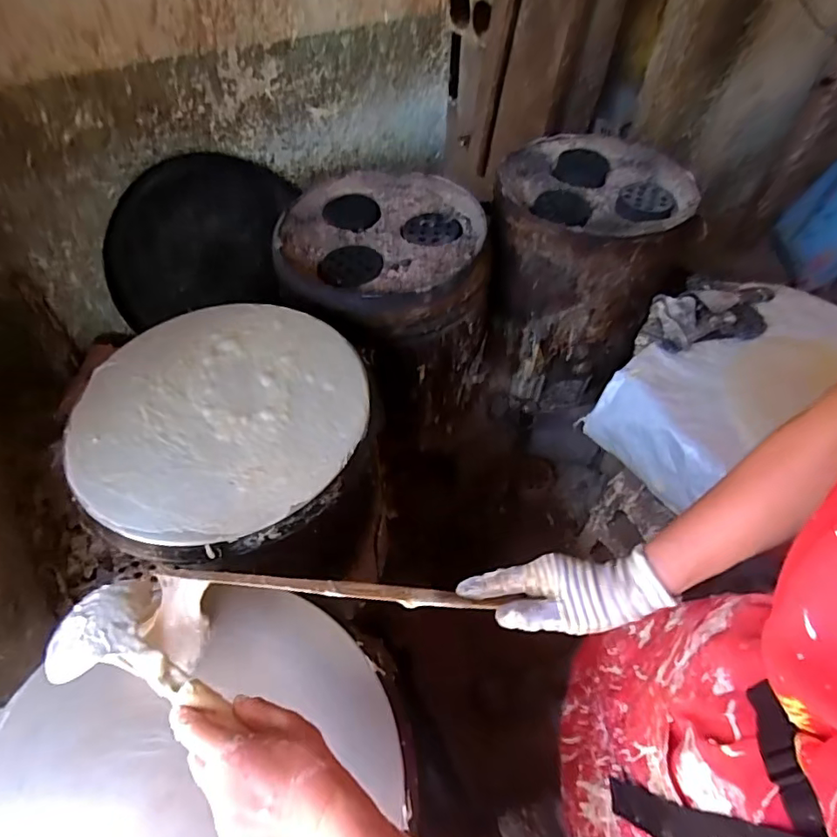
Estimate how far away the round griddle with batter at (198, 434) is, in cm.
67.4
